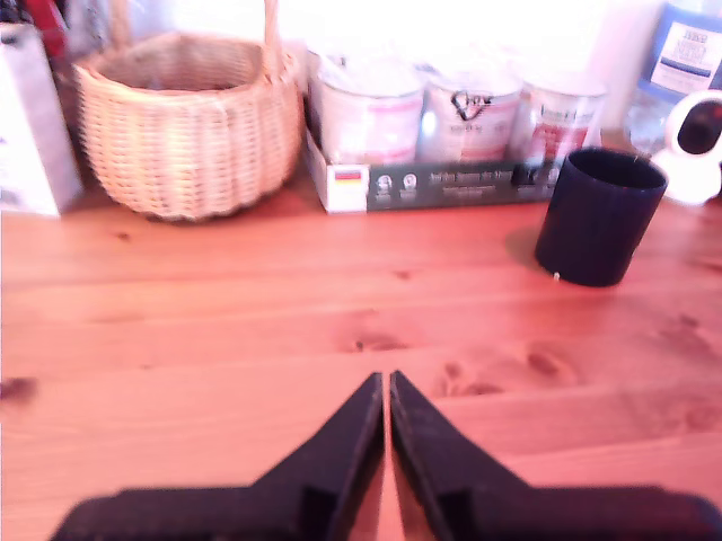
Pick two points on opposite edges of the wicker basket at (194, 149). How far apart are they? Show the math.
Real span: about 19.2 cm
Opposite edges: (80, 109), (301, 109)
Apparent span = 301 - 80 = 221 px
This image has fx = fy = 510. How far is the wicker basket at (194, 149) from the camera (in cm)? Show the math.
Depth = focal length * real span / apparent span = 510 * 19.2 / 221 = 44.3 cm
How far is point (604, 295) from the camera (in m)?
0.441
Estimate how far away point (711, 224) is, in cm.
54.9
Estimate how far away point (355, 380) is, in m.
0.349
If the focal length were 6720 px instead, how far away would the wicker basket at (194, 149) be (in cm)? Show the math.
Depth = focal length * real span / apparent span = 6720 * 19.2 / 221 = 583.8 cm
